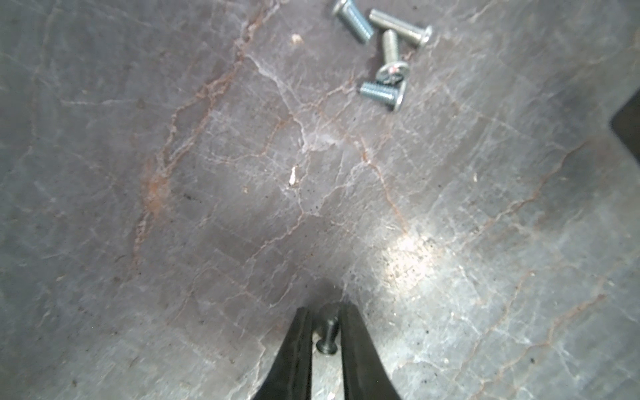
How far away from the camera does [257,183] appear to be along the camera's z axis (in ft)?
0.289

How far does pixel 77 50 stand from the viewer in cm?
8.1

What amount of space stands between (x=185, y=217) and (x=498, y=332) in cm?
14.2

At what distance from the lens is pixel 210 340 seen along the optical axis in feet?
0.318

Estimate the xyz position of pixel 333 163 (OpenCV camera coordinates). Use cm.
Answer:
(0.4, -1.1, 8.8)

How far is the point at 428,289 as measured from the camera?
0.096 m

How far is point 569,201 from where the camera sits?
9.2 centimetres

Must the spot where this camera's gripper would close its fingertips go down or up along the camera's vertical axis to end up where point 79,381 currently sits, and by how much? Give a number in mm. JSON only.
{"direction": "down", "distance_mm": 27}

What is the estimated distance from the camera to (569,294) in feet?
0.318

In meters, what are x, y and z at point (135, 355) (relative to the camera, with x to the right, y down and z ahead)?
(-0.082, 0.066, 0.097)

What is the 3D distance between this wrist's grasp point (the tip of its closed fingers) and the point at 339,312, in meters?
0.007

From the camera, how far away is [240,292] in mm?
94

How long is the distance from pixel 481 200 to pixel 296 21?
97 millimetres

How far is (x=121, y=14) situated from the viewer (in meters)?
0.079

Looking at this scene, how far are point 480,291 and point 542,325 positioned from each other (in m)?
0.033

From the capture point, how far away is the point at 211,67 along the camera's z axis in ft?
0.270

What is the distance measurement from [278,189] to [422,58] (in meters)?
0.071

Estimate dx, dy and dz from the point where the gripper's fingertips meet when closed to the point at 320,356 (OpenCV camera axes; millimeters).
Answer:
(-1, 17, 3)

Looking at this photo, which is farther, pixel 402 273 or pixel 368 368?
pixel 402 273

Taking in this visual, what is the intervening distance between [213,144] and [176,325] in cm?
7.4

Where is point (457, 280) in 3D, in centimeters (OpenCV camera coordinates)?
(5.7, 3.5, 9.5)

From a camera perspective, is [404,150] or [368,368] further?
[404,150]

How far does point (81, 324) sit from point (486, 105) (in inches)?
7.32

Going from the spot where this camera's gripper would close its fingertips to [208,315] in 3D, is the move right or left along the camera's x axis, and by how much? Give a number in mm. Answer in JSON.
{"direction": "left", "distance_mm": 49}

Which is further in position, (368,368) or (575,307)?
(575,307)
